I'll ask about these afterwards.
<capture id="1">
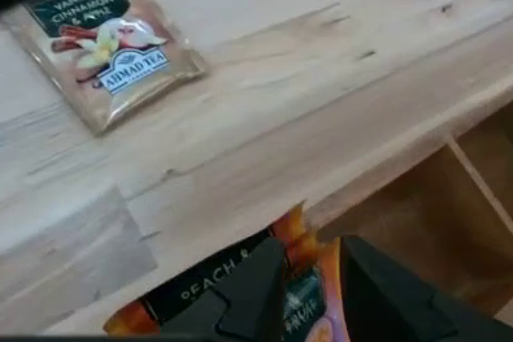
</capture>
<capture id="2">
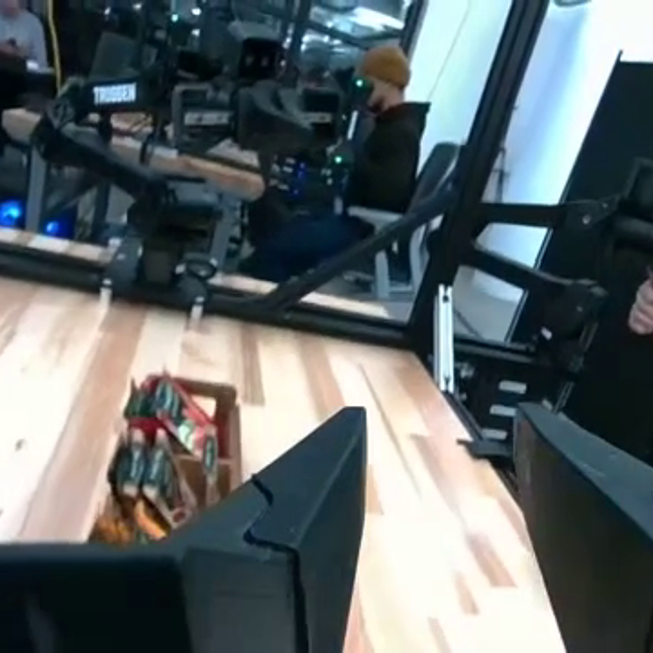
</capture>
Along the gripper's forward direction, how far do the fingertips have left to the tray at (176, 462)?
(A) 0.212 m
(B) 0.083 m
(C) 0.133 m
(A)
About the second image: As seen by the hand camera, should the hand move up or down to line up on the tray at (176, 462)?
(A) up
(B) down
(B)
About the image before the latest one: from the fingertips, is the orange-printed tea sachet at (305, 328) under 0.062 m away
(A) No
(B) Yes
(B)
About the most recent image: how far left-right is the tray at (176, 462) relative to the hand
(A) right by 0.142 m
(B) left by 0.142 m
(B)
